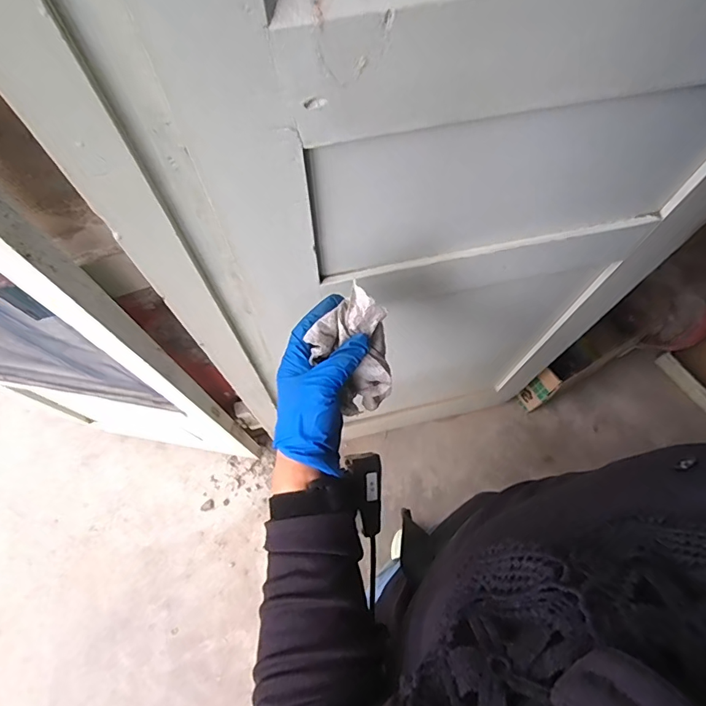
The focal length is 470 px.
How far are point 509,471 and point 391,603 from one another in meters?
1.073

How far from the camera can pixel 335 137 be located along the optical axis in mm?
341

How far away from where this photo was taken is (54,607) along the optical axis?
1365 millimetres

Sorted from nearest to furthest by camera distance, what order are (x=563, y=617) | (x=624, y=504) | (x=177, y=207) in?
1. (x=563, y=617)
2. (x=624, y=504)
3. (x=177, y=207)

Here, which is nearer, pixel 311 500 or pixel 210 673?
pixel 311 500

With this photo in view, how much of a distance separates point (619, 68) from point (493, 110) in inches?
3.65

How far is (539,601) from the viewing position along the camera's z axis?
0.190 metres

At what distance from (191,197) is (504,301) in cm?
49.1

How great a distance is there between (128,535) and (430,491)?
92.9cm

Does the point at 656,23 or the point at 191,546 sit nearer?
the point at 656,23

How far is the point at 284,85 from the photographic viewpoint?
11.61 inches

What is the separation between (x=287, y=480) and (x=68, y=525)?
1410mm

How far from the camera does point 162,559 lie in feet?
4.558

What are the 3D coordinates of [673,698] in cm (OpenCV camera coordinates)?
(9.2, 9.9, 13.4)

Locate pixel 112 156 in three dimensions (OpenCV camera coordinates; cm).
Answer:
(-17.8, -14.5, 34.6)

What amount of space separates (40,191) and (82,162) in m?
0.128

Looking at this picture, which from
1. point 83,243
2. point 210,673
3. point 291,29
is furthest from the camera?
point 210,673

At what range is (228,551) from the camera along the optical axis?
138.7 centimetres

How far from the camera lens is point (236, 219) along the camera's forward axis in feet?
1.309

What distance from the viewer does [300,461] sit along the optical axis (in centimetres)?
38.7

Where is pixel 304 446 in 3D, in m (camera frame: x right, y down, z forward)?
(-0.040, 0.077, 0.387)

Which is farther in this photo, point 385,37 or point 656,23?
point 656,23

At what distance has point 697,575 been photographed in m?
0.186
